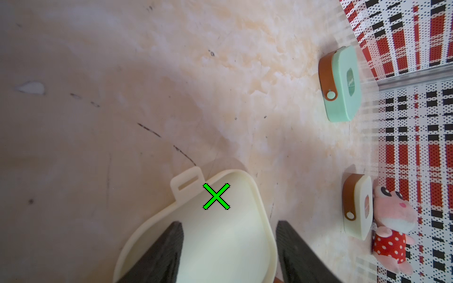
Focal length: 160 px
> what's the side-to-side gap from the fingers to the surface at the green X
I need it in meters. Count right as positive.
-0.010
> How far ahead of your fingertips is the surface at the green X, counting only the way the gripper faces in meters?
0.028
